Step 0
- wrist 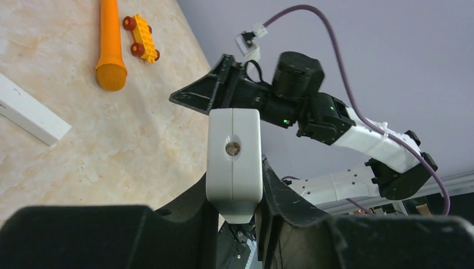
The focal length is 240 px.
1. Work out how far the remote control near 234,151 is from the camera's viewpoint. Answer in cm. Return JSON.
{"value_cm": 9.3}
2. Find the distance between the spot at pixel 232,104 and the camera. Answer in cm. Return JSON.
{"value_cm": 40.7}
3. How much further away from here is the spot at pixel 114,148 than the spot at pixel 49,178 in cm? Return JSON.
{"value_cm": 9.7}
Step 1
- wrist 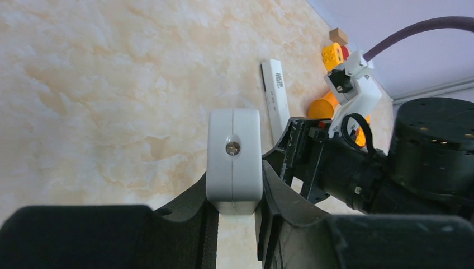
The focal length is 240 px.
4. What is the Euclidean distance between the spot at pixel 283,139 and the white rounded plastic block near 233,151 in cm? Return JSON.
{"value_cm": 16.7}
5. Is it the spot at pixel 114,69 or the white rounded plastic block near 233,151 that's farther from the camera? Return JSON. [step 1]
{"value": "spot at pixel 114,69"}
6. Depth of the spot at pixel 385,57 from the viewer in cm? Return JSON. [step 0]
{"value_cm": 71.5}
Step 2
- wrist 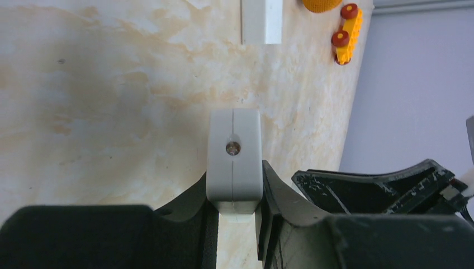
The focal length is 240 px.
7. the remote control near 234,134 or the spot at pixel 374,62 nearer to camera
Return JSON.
{"value": "remote control near 234,134"}
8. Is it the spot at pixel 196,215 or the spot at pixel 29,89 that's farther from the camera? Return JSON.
{"value": "spot at pixel 29,89"}
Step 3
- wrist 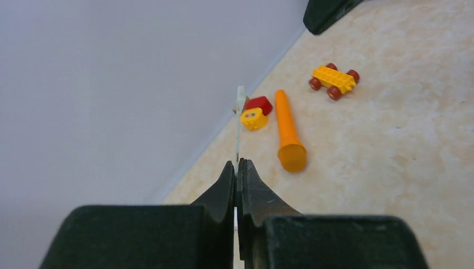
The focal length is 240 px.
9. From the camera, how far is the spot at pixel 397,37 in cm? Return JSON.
{"value_cm": 48.3}
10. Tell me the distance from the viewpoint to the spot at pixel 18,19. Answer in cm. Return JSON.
{"value_cm": 42.5}
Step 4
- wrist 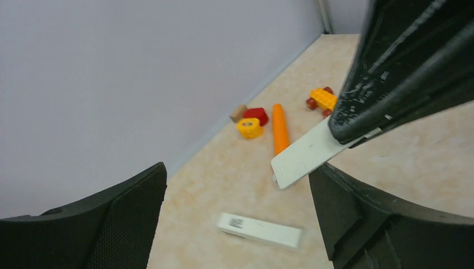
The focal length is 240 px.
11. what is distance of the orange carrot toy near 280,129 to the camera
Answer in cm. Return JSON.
{"value_cm": 52.0}
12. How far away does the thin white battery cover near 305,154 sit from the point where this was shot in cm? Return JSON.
{"value_cm": 13.6}
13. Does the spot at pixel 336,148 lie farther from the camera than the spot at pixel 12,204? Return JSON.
{"value": false}
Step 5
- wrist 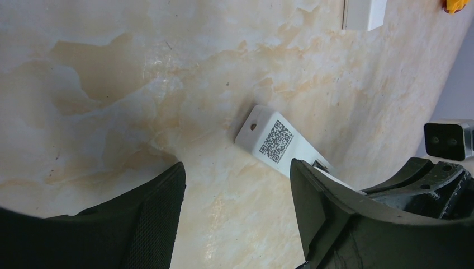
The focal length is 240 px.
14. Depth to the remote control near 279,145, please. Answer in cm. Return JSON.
{"value_cm": 17.7}
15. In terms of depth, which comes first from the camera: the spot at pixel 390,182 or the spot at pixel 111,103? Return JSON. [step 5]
{"value": "spot at pixel 111,103"}
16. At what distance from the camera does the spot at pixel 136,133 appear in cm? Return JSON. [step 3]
{"value_cm": 57.1}
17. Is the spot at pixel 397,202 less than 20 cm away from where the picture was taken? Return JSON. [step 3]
{"value": false}
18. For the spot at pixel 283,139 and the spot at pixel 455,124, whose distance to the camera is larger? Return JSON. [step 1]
{"value": "spot at pixel 283,139"}
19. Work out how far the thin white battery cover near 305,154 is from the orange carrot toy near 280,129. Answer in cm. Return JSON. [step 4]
{"value_cm": 38.8}
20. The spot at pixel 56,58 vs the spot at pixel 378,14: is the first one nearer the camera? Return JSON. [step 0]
{"value": true}
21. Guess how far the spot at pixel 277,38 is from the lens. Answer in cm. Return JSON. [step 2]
{"value_cm": 20.5}
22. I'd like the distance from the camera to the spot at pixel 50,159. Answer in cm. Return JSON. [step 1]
{"value_cm": 21.8}
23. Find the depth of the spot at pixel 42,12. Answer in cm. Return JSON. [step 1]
{"value_cm": 23.2}
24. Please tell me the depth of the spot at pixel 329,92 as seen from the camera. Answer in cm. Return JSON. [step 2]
{"value_cm": 46.7}
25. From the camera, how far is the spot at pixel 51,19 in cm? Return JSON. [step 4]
{"value_cm": 44.3}
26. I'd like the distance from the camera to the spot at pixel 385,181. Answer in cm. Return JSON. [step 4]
{"value_cm": 37.5}
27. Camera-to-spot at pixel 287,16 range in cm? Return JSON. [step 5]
{"value_cm": 17.0}
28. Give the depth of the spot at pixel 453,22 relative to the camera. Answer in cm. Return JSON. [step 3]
{"value_cm": 42.5}
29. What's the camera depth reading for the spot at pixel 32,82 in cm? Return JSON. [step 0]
{"value_cm": 32.8}
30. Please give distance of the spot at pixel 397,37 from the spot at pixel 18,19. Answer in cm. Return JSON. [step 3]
{"value_cm": 71.4}
